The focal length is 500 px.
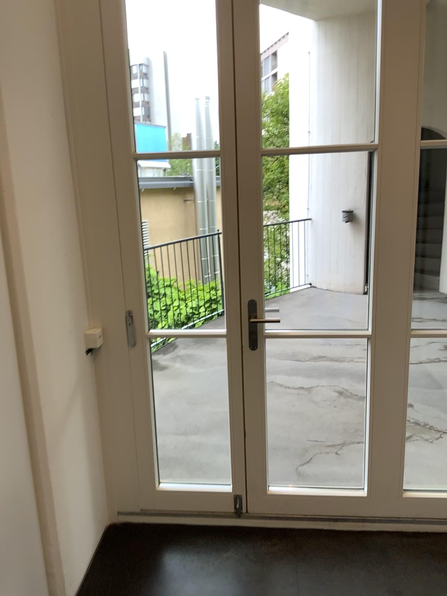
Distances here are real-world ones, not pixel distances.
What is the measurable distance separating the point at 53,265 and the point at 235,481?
132 centimetres

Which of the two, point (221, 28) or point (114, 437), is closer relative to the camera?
point (221, 28)

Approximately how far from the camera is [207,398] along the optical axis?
3.70 meters

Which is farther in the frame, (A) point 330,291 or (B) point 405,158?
(A) point 330,291

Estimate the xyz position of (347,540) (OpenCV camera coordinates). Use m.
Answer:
(0.57, 1.14, 2.27)

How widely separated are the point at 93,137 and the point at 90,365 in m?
0.99

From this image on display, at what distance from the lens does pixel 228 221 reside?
2.08 meters

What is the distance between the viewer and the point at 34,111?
1729 mm

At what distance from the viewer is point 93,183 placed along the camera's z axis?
2.11 metres

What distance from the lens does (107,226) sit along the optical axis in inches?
84.2

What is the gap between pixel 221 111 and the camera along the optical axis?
2.02m

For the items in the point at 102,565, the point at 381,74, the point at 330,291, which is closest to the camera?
the point at 381,74

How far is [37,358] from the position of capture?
1.70 meters

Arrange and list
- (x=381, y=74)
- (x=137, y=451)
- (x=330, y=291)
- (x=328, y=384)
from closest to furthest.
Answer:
(x=381, y=74), (x=137, y=451), (x=328, y=384), (x=330, y=291)

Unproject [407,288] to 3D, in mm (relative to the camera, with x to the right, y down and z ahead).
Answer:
(777, -12, 2086)

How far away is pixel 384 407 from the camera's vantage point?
2182mm

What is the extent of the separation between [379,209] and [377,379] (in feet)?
2.42

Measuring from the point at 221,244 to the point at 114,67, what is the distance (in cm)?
83

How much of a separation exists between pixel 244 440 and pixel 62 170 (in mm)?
1423

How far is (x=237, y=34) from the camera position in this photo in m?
1.93

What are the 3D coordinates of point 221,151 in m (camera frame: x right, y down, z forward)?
(-0.01, -0.58, 2.05)

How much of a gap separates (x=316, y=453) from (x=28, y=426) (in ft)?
5.81

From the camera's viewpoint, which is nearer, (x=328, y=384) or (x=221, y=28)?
(x=221, y=28)
